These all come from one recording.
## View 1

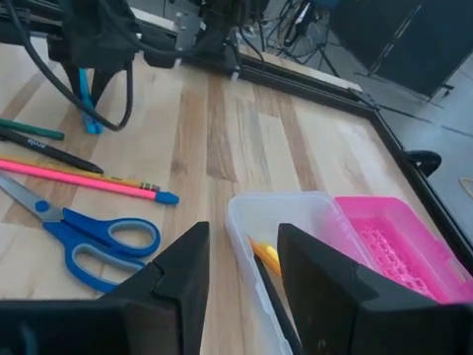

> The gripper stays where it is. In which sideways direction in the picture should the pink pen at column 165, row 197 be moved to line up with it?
right
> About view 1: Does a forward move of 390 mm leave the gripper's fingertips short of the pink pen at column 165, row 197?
No
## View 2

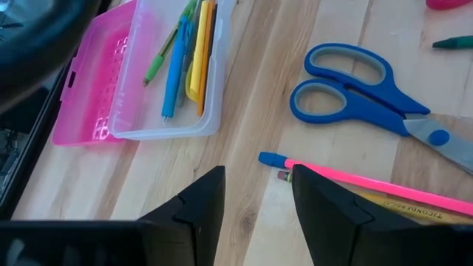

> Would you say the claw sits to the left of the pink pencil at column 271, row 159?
Yes
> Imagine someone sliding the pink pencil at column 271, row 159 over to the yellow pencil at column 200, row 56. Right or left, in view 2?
left
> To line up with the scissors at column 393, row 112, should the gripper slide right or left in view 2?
right
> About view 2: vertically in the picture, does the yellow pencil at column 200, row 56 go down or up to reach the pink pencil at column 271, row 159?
down
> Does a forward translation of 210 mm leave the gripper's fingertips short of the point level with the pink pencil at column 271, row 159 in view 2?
No
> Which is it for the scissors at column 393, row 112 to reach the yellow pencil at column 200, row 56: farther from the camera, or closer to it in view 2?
farther
